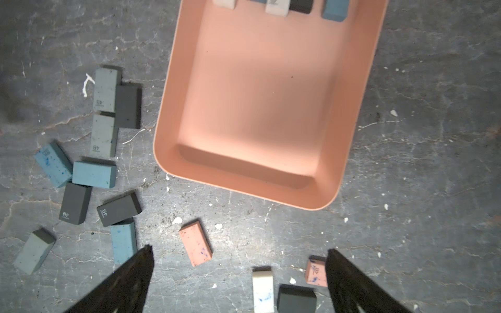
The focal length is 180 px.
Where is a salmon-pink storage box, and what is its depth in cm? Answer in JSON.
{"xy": [260, 94], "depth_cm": 20.7}
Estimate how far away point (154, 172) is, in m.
0.214
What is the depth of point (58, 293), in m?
0.222
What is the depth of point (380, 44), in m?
0.206
